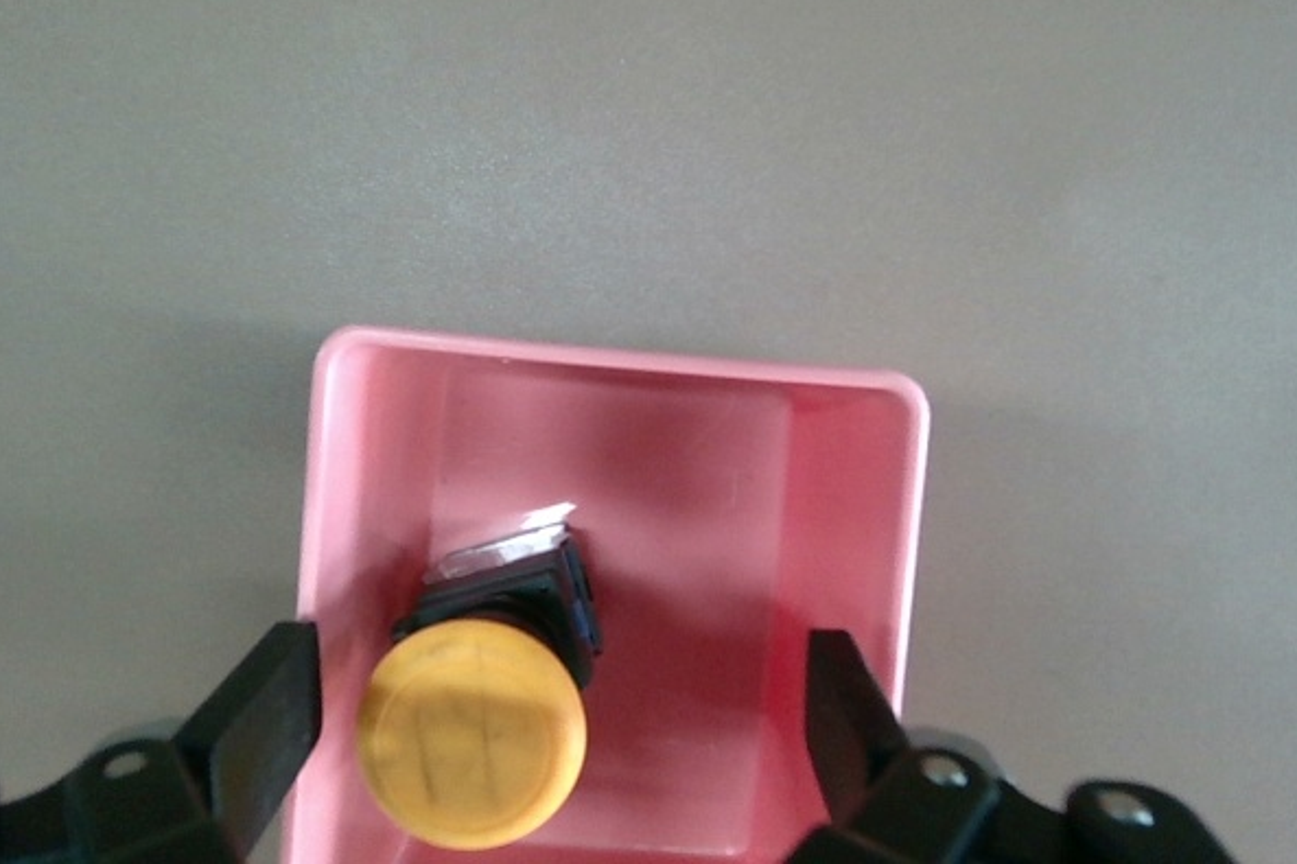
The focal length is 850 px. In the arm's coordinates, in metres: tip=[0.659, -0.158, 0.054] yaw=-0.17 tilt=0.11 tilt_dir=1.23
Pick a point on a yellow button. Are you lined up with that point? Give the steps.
Yellow button: at (473, 722)
Spot straight below the gripper: (571, 650)
Error right in the image ≈ -0.016 m
Error up in the image ≈ -0.004 m
Image right, in the arm's axes = (cos(yaw), sin(yaw)) = (cos(-0.17), sin(-0.17)) = (0.986, -0.169)
Image up, in the arm's axes = (-sin(yaw), cos(yaw)) = (0.169, 0.986)
Move = error right · image right + error up · image up = -0.016 · (0.986, -0.169) + (-0.004) · (0.169, 0.986) = (-0.016, -0.001) m
Goal = tip + move = (0.659, -0.158) + (-0.016, -0.001) = (0.643, -0.159) m
Distance to move = √((-0.016)² + (-0.001)²) = 0.016 m
Lined up (within 0.02 m)? 0.016 < 0.02, so yes
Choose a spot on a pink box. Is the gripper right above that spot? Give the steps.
Pink box: at (744, 493)
Spot straight below the gripper: (571, 650)
Error right in the image ≈ 0.043 m
Error up in the image ≈ 0.020 m
Image right, in the arm's axes = (cos(yaw), sin(yaw)) = (cos(-0.17), sin(-0.17)) = (0.986, -0.169)
Image up, in the arm's axes = (-sin(yaw), cos(yaw)) = (0.169, 0.986)
Move = error right · image right + error up · image up = 0.043 · (0.986, -0.169) + 0.020 · (0.169, 0.986) = (0.046, 0.012) m
Goal = tip + move = (0.659, -0.158) + (0.046, 0.012) = (0.705, -0.146) m
Distance to move = √(0.046² + 0.012²) = 0.048 m
Lined up (within 0.02 m)? 0.048 ≥ 0.02, so no
